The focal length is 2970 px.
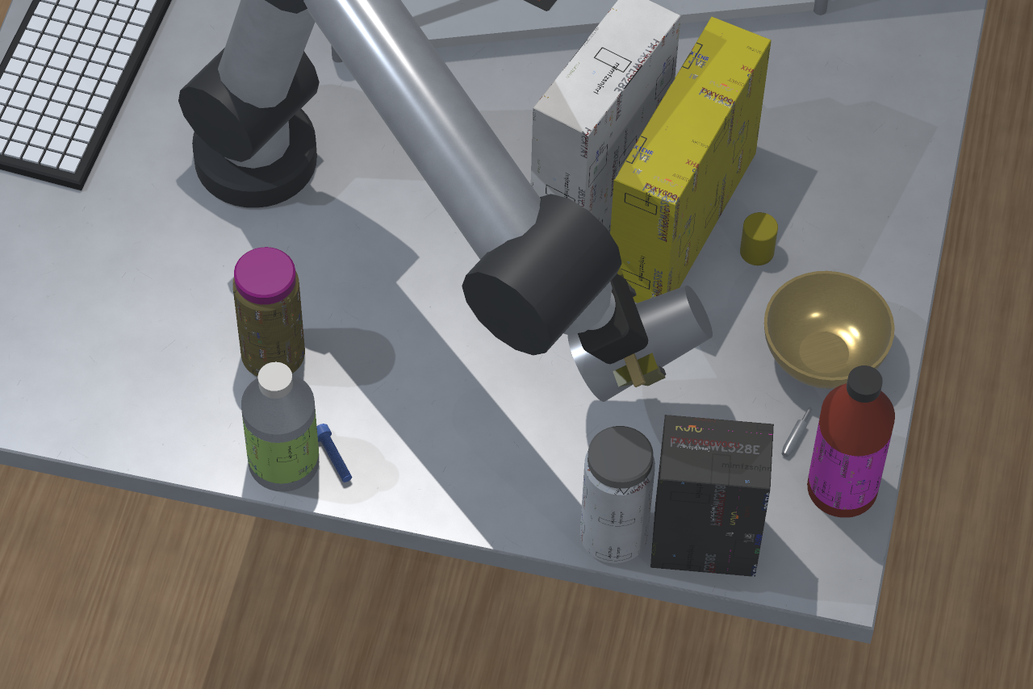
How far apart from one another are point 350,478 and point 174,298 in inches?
10.43

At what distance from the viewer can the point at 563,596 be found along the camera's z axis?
3.679 m

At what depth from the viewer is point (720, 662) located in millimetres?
3632

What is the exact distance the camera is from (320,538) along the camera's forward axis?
371.8 cm

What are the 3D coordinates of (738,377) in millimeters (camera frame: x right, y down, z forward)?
(208, 31, 2781)

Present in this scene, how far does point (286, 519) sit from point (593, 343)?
0.357 metres

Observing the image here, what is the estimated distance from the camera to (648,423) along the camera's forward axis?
2.753 m

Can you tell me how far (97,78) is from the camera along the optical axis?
2.941m

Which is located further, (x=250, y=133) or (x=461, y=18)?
(x=461, y=18)

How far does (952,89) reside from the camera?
116.85 inches

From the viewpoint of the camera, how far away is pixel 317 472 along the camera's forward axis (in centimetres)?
272.0

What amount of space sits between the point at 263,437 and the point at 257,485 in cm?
9.3

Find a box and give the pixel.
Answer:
(689, 158)

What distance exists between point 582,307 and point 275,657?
4.274 ft

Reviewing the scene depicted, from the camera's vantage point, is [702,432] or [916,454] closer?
[702,432]

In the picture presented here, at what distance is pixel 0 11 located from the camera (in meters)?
4.165

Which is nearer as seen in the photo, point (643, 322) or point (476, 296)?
point (476, 296)

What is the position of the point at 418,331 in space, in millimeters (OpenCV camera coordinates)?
(-93, -12, 2804)
